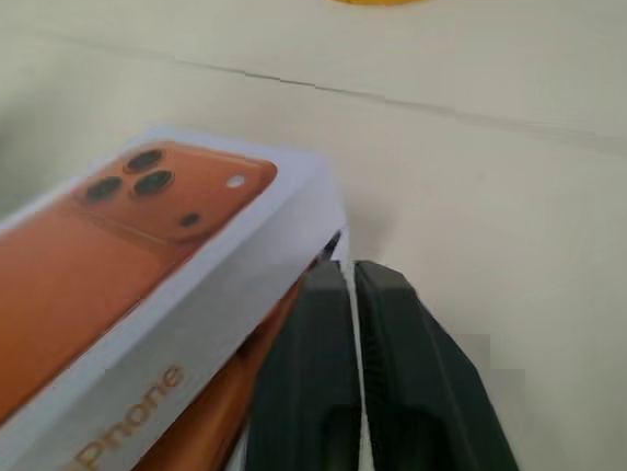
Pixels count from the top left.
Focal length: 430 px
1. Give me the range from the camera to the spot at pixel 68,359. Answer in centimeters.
It's roughly 8.3 centimeters from the lens.
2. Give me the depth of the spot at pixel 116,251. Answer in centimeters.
Roughly 10.9 centimeters.
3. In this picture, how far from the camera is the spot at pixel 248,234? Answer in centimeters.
Roughly 10.7 centimeters from the viewpoint.
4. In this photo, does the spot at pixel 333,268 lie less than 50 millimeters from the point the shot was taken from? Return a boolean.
False
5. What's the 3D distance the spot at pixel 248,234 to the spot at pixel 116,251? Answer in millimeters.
~35 millimeters
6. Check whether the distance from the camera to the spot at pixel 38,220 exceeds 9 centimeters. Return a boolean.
True
